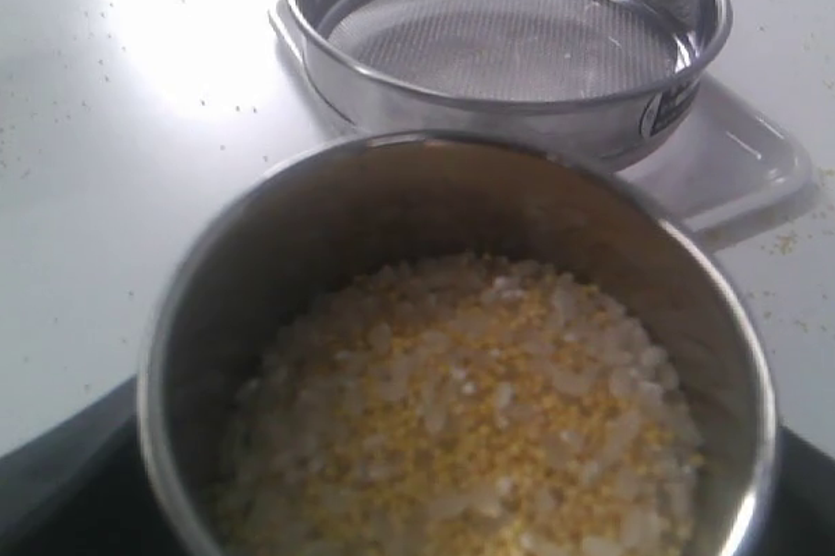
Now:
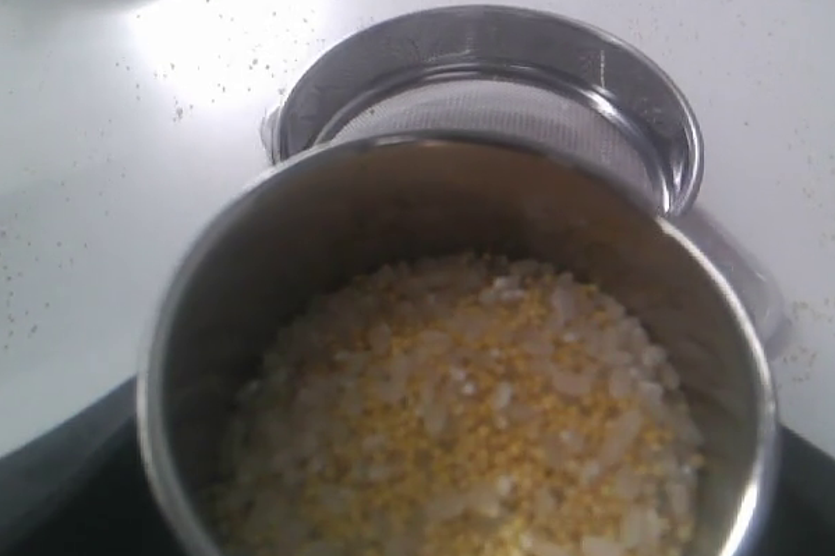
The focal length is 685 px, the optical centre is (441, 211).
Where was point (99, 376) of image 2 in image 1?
[93, 214]
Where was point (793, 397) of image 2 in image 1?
[825, 249]
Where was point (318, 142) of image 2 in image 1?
[329, 15]
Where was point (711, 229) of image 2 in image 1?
[733, 104]
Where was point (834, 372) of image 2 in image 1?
out of view
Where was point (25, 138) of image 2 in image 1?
[23, 16]
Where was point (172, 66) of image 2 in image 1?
out of view
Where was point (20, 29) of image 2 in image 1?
out of view
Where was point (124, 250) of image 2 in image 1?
[123, 109]
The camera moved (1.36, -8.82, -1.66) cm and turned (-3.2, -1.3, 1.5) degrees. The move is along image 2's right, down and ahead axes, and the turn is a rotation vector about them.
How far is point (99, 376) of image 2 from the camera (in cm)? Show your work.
Same point in image 1: (93, 214)
Lens distortion: small
Without the rotation = (93, 214) rotated by (3.2, 1.3, -1.5) degrees = (112, 185)
Shift in y = 185 − 376 = -191 px
Pixels from centre = 185 − 211 = -26 px
Depth = (focal length × move down − pixels from centre × move ahead) / shift = (685 × (-8.82) − (-26) × (-1.66)) / (-191) = (-6041.7 − 43.16) / (-191) = -6084.86 / (-191) = 31.9 cm
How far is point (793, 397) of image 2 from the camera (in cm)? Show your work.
Same point in image 1: (825, 249)
Lens distortion: small
Without the rotation = (825, 249) rotated by (3.2, 1.3, -1.5) degrees = (846, 201)
Shift in y = 201 − 397 = -196 px
Pixels from centre = 201 − 211 = -10 px
Depth = (focal length × move down − pixels from centre × move ahead) / shift = (685 × (-8.82) − (-10) × (-1.66)) / (-196) = (-6041.7 − 16.6) / (-196) = -6058.3 / (-196) = 30.9 cm
